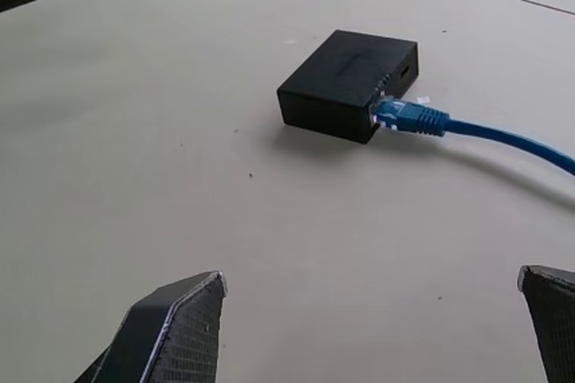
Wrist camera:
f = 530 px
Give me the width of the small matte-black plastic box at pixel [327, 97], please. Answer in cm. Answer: 5.0cm
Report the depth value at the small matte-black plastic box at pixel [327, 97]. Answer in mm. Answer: The small matte-black plastic box at pixel [327, 97] sits about 227mm away.
